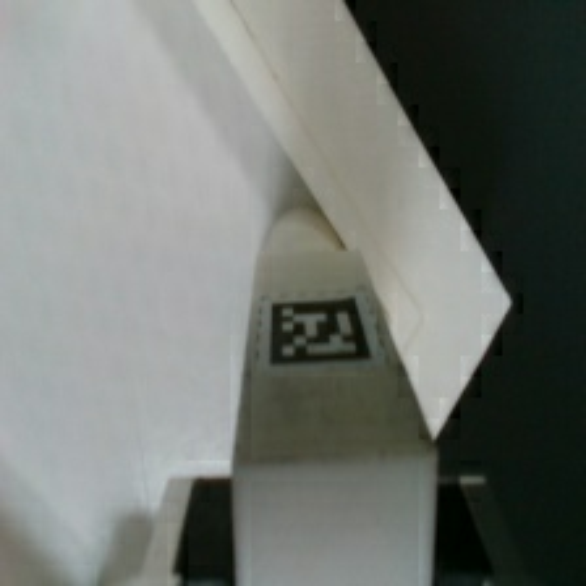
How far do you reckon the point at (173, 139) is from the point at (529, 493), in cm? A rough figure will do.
The distance of the point at (173, 139) from the point at (529, 493) is about 17 cm.
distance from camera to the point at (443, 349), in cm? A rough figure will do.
The point at (443, 349) appears at a camera distance of 13 cm.
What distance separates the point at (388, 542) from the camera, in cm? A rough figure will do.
The estimated depth of the point at (388, 542) from the camera is 6 cm.
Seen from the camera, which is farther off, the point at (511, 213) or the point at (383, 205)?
Of the point at (511, 213) and the point at (383, 205), the one farther from the camera is the point at (511, 213).
